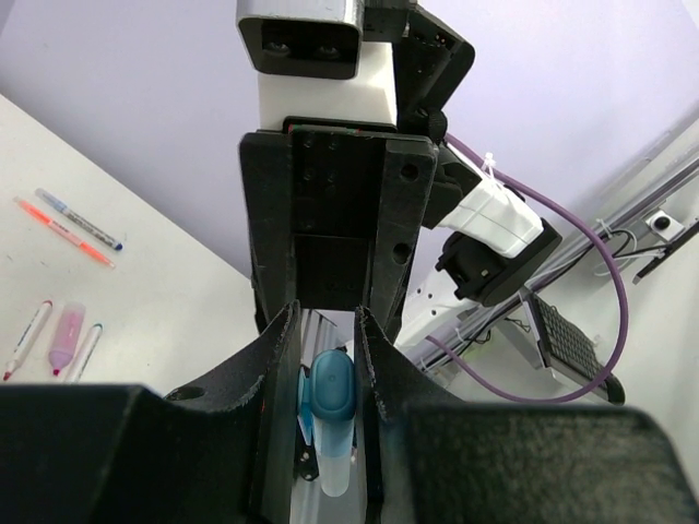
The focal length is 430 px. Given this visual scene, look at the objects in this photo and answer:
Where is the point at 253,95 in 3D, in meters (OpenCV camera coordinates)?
(-0.164, -0.296, 0.743)

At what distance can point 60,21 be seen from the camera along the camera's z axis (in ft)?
2.28

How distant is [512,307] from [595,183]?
28.8cm

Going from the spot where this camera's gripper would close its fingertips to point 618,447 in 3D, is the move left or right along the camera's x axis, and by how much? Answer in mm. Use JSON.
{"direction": "right", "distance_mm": 27}

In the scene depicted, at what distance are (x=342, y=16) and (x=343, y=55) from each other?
0.02m

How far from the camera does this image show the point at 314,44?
149 millimetres

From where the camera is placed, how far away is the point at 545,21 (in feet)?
2.29

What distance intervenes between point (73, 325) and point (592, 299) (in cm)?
104.3

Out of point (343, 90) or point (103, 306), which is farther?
point (103, 306)

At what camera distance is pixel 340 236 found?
7.71 inches

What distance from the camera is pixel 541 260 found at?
1.641ft

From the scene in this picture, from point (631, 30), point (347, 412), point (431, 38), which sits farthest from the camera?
point (631, 30)

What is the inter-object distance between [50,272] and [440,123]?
52.5cm

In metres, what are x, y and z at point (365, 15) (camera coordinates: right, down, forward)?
(0.006, -0.087, 0.149)

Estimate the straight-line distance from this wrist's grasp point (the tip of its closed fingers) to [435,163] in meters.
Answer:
0.07

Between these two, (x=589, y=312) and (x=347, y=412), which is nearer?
(x=347, y=412)

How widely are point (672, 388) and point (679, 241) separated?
2.251 feet

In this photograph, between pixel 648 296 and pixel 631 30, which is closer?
pixel 631 30

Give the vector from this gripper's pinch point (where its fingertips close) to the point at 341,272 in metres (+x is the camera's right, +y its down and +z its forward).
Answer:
(0.003, -0.014, 0.060)

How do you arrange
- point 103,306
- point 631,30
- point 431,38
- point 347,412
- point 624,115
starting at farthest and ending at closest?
point 624,115 → point 631,30 → point 103,306 → point 431,38 → point 347,412

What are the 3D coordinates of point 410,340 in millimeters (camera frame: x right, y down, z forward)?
(84, 102, 578)

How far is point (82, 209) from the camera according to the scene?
658 millimetres

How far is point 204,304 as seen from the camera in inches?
28.01

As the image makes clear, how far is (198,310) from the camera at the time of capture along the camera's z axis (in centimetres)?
68.8

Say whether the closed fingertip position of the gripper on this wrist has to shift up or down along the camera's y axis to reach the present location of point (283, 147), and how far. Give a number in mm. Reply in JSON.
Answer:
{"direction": "up", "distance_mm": 63}

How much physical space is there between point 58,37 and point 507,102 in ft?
2.54

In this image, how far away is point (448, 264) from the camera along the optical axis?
0.54 meters
